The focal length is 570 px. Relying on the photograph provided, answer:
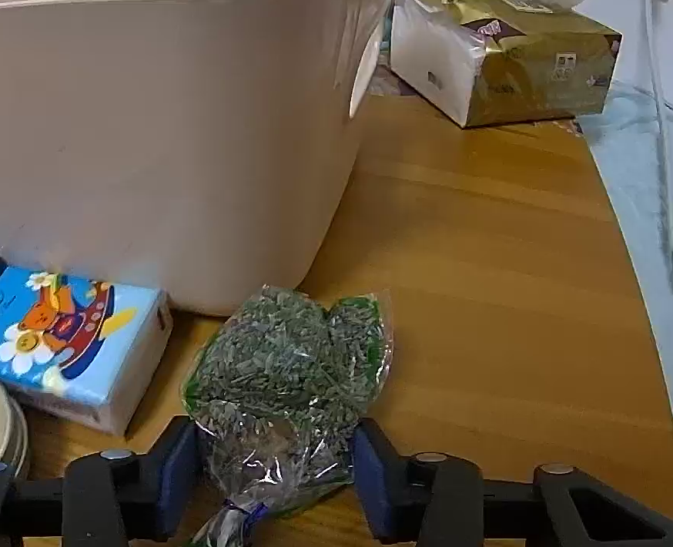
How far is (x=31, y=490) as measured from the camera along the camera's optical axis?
8.1cm

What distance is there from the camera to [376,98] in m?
0.363

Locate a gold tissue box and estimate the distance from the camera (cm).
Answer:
(512, 67), 31.7 cm

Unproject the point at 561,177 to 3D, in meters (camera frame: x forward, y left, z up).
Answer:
(0.309, -0.129, 0.055)

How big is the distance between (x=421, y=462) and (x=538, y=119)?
31.6 centimetres

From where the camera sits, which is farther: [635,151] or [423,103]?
[635,151]

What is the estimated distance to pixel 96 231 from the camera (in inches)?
6.64

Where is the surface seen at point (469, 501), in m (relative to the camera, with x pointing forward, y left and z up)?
(0.083, -0.021, -0.035)

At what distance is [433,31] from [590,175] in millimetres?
130

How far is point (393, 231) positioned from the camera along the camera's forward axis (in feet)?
0.833

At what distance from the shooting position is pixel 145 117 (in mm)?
137

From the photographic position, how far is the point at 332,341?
14.7 cm

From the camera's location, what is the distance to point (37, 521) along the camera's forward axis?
0.080 meters

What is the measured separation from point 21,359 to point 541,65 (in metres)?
0.321

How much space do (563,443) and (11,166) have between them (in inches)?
7.81

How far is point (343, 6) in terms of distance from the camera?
0.456 feet

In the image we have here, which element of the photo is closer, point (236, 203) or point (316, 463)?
point (316, 463)
